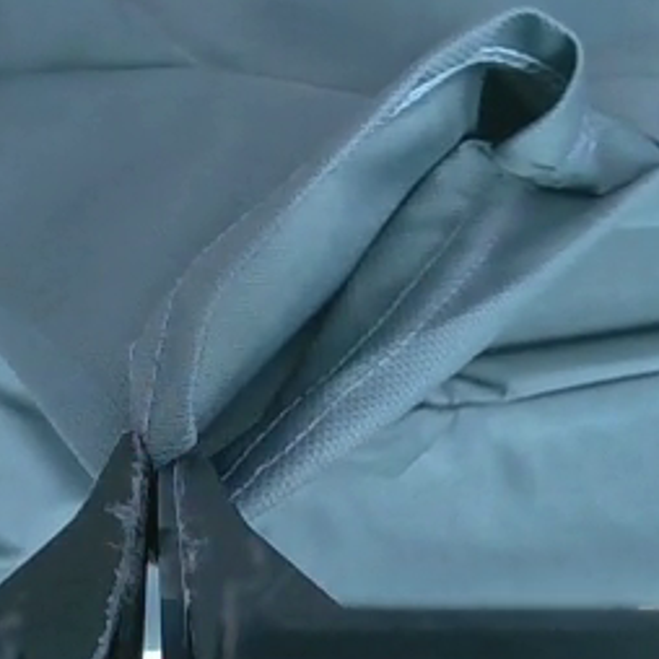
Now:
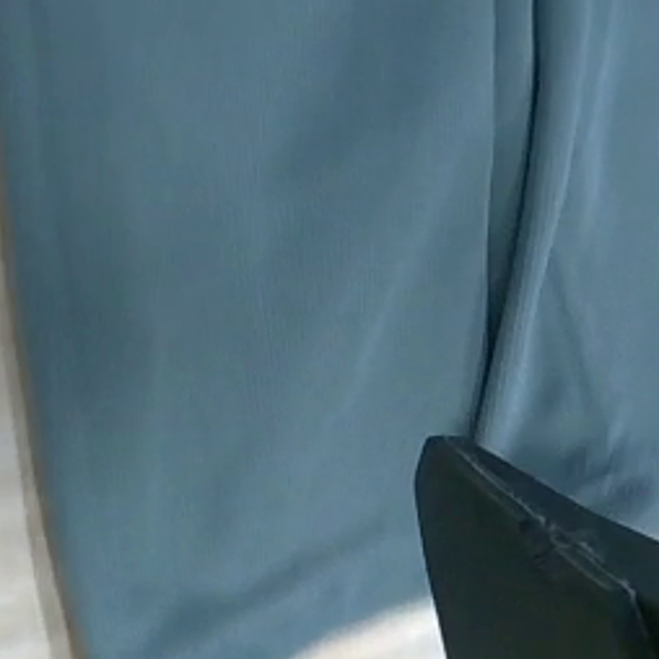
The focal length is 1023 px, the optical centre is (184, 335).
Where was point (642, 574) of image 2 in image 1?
on the gripper
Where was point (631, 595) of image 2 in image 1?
on the gripper
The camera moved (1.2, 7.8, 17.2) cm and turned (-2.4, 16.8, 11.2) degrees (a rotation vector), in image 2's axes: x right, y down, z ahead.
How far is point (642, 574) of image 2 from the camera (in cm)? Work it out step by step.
In image 1: it moves with the camera, so can't triangulate
Estimated depth ≈ 9.1 cm
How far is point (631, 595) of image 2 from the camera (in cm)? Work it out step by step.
In image 1: it moves with the camera, so can't triangulate
Estimated depth ≈ 8.6 cm
